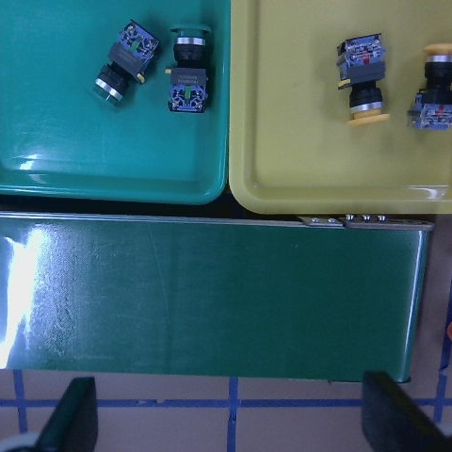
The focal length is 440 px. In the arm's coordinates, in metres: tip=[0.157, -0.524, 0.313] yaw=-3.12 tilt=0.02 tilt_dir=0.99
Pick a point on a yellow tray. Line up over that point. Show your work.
Yellow tray: pixel (298, 157)
Going straight down, the gripper lands at: (211, 256)
Offset right in the picture ≈ 0.090 m
Offset up in the picture ≈ 0.087 m
Picture right, in the arm's axes = (cos(yaw), sin(yaw)) = (cos(-3.12), sin(-3.12)) = (-1.000, -0.022)
Picture up, in the arm's axes = (-sin(yaw), cos(yaw)) = (0.022, -1.000)
Move = offset right × picture right + offset up × picture up = 0.090 × (-1.000, -0.022) + 0.087 × (0.022, -1.000) = (-0.088, -0.089) m
New position = tip + move = (0.157, -0.524) + (-0.088, -0.089) = (0.069, -0.613) m
Length of the move = √((-0.088)² + (-0.089)²) = 0.125 m
Lined up to begin with (within 0.02 m)? 0.125 ≥ 0.02, so no
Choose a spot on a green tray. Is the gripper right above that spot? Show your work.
Green tray: pixel (42, 137)
Going straight down, the gripper lands at: (211, 256)
Offset right in the picture ≈ -0.166 m
Offset up in the picture ≈ 0.114 m
Picture right, in the arm's axes = (cos(yaw), sin(yaw)) = (cos(-3.12), sin(-3.12)) = (-1.000, -0.022)
Picture up, in the arm's axes = (-sin(yaw), cos(yaw)) = (0.022, -1.000)
Move = offset right × picture right + offset up × picture up = -0.166 × (-1.000, -0.022) + 0.114 × (0.022, -1.000) = (0.169, -0.110) m
New position = tip + move = (0.157, -0.524) + (0.169, -0.110) = (0.326, -0.634) m
Length of the move = √(0.169² + (-0.110)²) = 0.202 m
Lined up (within 0.02 m)? 0.202 ≥ 0.02, so no
